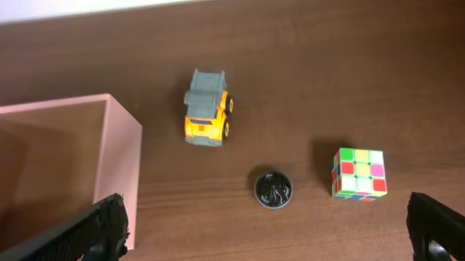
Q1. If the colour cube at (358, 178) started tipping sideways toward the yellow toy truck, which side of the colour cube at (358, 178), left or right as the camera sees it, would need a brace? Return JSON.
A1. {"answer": "left"}

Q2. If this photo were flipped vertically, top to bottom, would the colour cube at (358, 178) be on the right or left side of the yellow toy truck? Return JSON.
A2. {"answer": "right"}

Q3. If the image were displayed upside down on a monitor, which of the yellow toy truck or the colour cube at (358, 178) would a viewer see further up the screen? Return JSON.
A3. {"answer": "the colour cube"}

